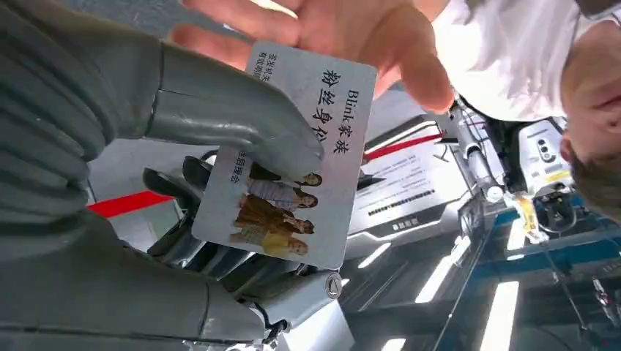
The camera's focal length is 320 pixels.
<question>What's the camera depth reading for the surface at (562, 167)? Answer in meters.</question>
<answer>1.73</answer>
